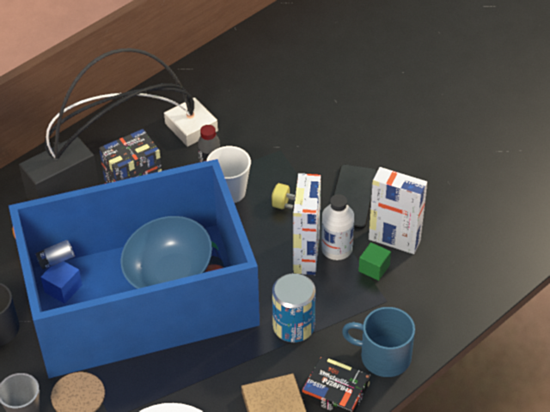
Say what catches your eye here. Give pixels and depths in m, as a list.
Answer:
- charger (282, 196): 2.414 m
- bottle (337, 228): 2.293 m

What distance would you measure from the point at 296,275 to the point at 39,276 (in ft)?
1.61

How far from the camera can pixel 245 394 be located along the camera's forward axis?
2145 millimetres

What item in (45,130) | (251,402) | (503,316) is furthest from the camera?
(45,130)

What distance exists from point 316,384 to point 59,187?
642 millimetres

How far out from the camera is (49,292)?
90.68 inches

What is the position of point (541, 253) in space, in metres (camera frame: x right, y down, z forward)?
(0.497, 0.089, 2.366)

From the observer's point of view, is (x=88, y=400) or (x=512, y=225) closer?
(x=88, y=400)

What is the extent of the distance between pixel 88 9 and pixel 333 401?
6.980 feet

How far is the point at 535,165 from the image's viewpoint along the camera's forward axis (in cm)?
251.3

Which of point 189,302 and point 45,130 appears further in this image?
point 45,130

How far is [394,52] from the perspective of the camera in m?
2.73

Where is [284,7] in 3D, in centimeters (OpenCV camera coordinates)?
(2.0, -44.4, 283.7)

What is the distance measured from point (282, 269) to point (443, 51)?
68.6cm

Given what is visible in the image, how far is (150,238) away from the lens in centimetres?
229.6

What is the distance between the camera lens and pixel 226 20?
2.77 m

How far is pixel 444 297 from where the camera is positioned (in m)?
2.30

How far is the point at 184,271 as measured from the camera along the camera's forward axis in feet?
7.44
